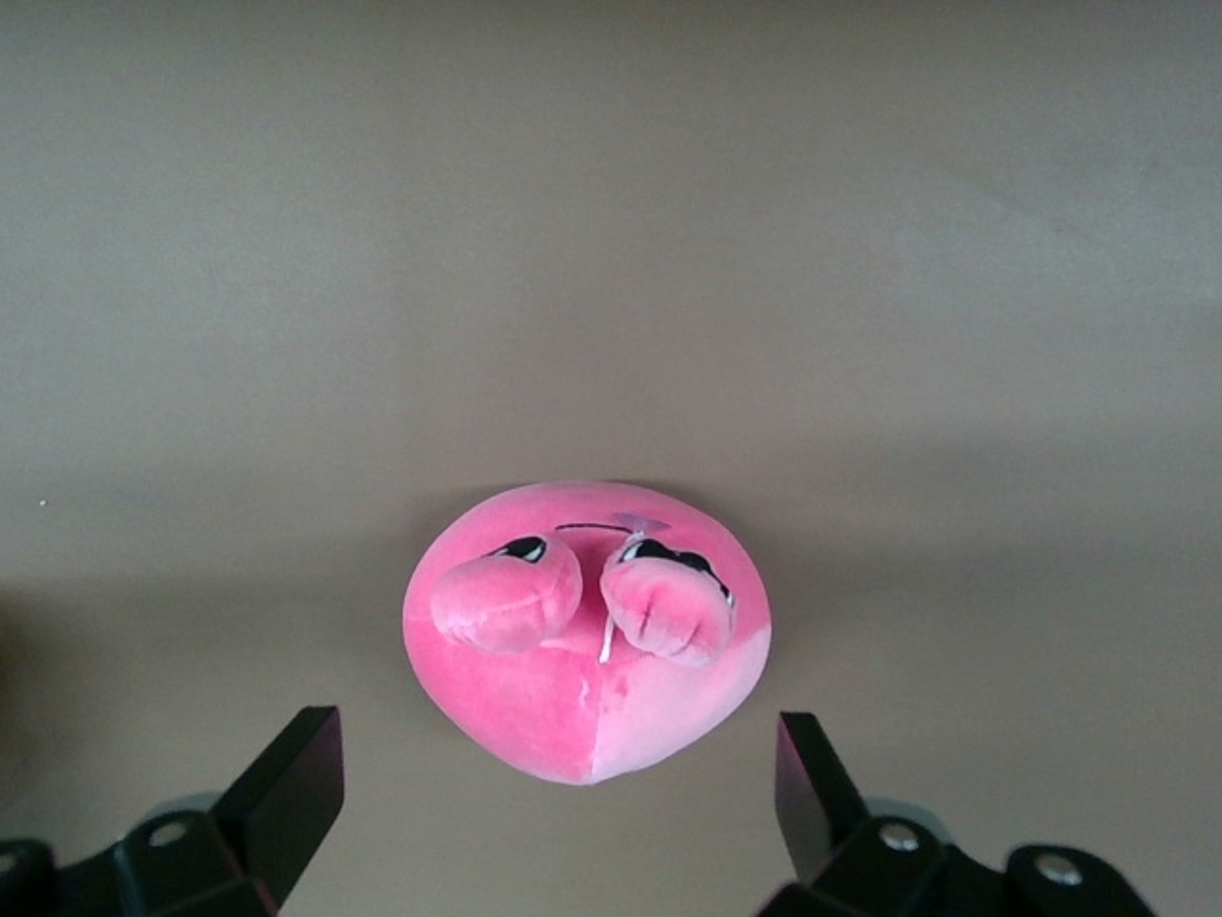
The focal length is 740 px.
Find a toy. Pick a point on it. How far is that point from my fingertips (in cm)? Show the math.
Where the fingertips would meet: pixel (567, 730), depth ≈ 16.4 cm
Toy: pixel (587, 625), depth ≈ 30.1 cm
Ahead = object depth − fingertip depth = 30.1 − 16.4 = 13.7 cm
Right of the fingertips ≈ -0.1 cm
Down from the fingertips ≈ 0.7 cm
Distance = √(ahead² + right² + down²) = √(13.7² + (-0.1)² + 0.7²) = 13.7 cm
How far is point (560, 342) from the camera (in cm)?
42.9
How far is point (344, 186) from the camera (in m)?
0.414
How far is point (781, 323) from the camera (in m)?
0.428
